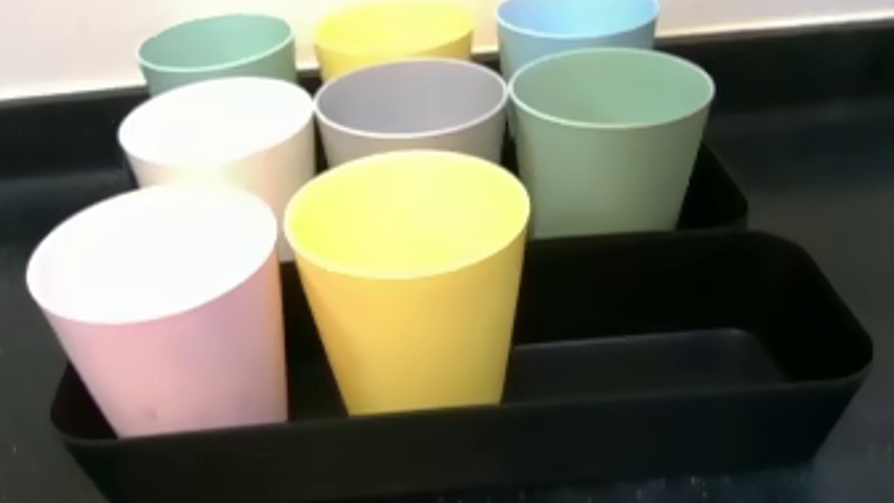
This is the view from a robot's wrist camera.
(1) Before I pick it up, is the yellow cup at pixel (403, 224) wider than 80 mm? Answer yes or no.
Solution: no
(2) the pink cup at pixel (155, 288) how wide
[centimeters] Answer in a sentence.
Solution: The width of the pink cup at pixel (155, 288) is 6.4 cm.
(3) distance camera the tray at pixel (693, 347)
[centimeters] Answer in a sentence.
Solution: The tray at pixel (693, 347) lies at roughly 33.0 cm from the camera.
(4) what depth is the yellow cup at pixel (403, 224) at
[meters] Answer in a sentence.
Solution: The z-distance from the camera to the yellow cup at pixel (403, 224) is 0.293 m.
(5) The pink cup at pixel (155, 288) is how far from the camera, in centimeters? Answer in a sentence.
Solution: In this image, the depth of the pink cup at pixel (155, 288) is roughly 27.8 cm.
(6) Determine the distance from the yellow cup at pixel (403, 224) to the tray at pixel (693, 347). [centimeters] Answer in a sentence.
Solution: distance from the yellow cup at pixel (403, 224) to the tray at pixel (693, 347) is roughly 12.4 cm
